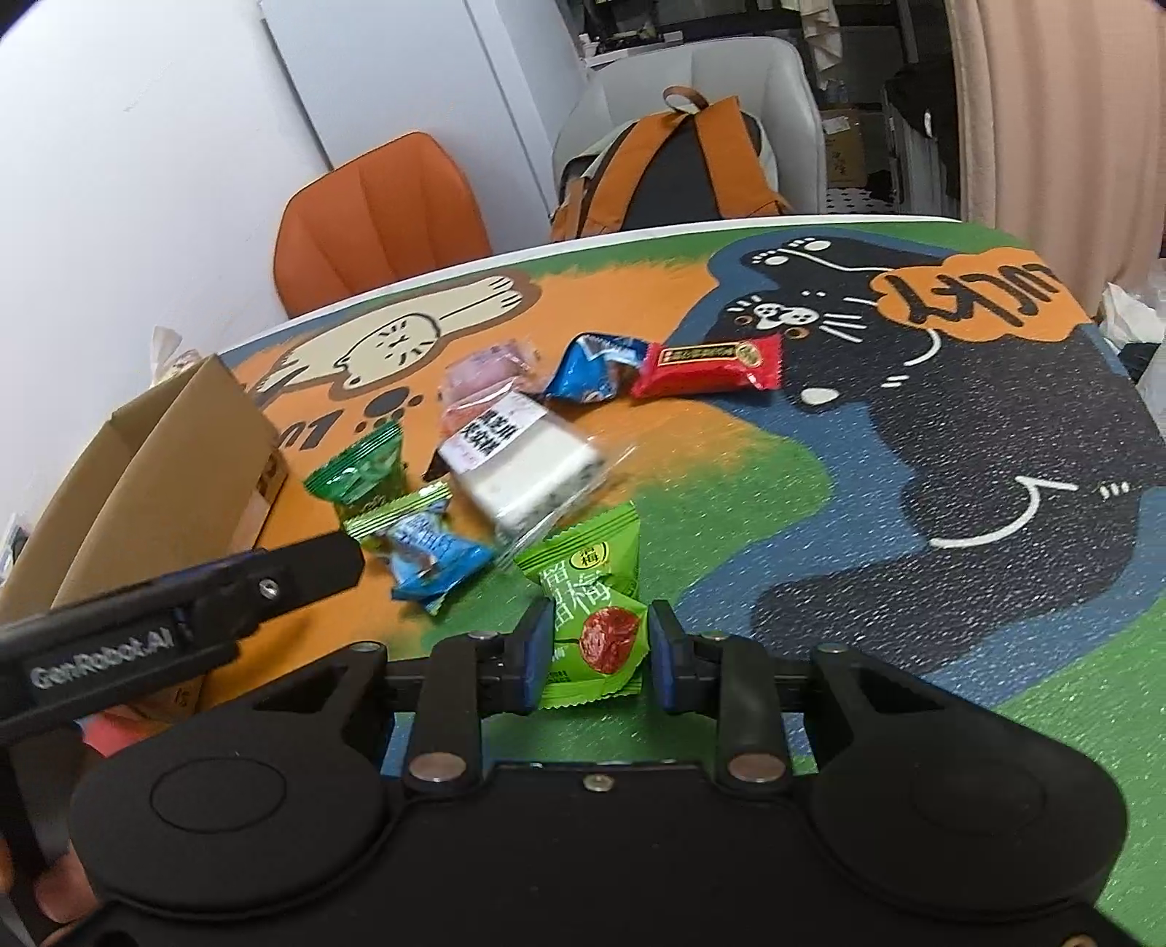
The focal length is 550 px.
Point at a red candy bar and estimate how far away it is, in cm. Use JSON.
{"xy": [750, 363], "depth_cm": 24.2}
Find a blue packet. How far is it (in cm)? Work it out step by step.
Position in the image: (589, 373)
Edges: (589, 402), (604, 334)
Size in the image = √((604 − 589)² + (402 − 334)²) = 70 px
True size ≈ 3.5 cm
Distance = focal length × true size ÷ size in the image = 550 × 3.5 ÷ 70 = 27.5 cm
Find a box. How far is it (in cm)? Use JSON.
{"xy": [839, 123], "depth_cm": 200.9}
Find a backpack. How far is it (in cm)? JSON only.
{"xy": [678, 165], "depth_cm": 64.3}
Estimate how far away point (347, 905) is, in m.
0.03
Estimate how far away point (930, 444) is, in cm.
19.8
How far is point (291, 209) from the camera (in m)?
0.96
